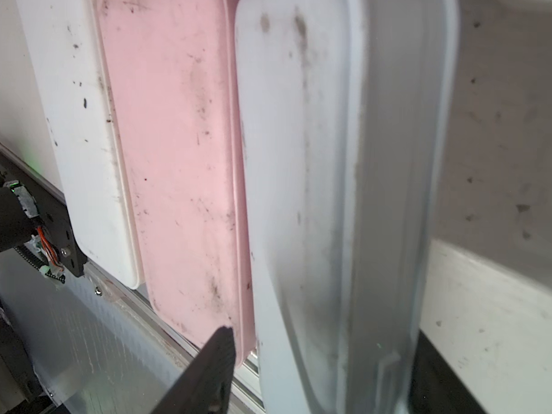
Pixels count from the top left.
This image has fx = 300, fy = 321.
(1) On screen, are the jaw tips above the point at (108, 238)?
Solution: no
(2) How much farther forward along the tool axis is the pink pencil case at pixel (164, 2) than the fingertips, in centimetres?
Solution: about 7.7 cm
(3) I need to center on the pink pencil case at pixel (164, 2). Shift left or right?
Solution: left
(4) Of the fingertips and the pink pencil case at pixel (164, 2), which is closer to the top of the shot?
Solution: the pink pencil case at pixel (164, 2)
